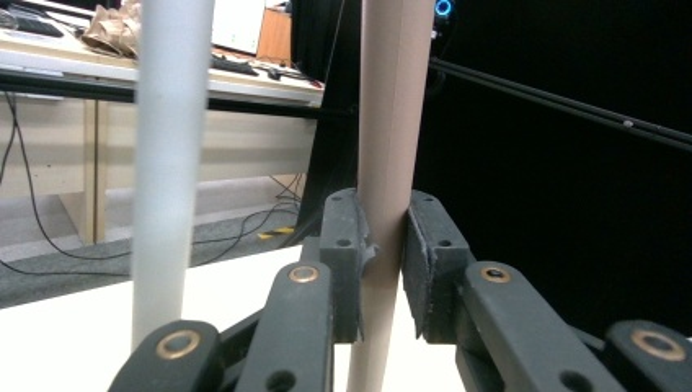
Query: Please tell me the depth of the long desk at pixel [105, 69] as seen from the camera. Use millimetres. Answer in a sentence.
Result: The distance from the camera to the long desk at pixel [105, 69] is 1104 millimetres.
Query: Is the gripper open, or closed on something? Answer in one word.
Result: Closed
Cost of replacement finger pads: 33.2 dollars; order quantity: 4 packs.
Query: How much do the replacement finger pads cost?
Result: 33.2 dollars
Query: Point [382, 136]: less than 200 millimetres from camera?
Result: Yes
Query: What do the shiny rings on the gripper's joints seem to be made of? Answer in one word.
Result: Metal
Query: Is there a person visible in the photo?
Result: No, there is no person in view.
